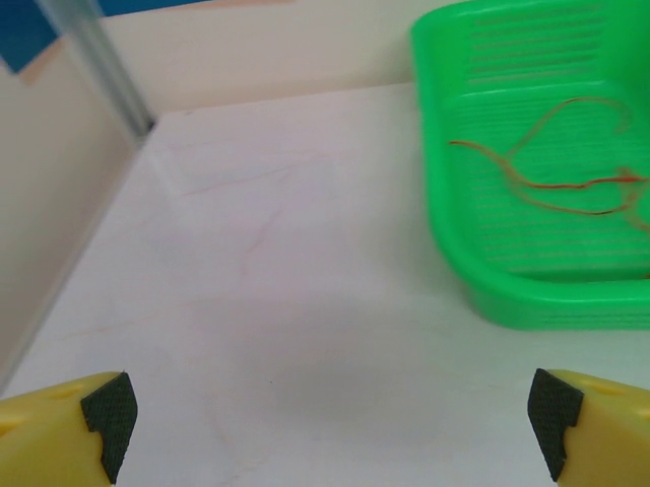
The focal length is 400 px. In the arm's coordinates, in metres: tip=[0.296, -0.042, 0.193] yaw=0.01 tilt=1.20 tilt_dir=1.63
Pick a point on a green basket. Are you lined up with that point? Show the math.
Green basket: at (447, 203)
Spot straight below the gripper: below the image
Error right in the image ≈ 0.061 m
Error up in the image ≈ 0.143 m
Image right, in the arm's axes = (cos(yaw), sin(yaw)) = (cos(0.01), sin(0.01)) = (1.000, 0.010)
Image up, in the arm's axes = (-sin(yaw), cos(yaw)) = (-0.010, 1.000)
Move = error right × image right + error up × image up = 0.061 × (1.000, 0.010) + 0.143 × (-0.010, 1.000) = (0.060, 0.144) m
Goal = tip + move = (0.296, -0.042) + (0.060, 0.144) = (0.356, 0.102) m
Length of the move = √(0.060² + 0.144²) = 0.156 m
Lined up (within 0.02 m)? 0.156 ≥ 0.02, so no
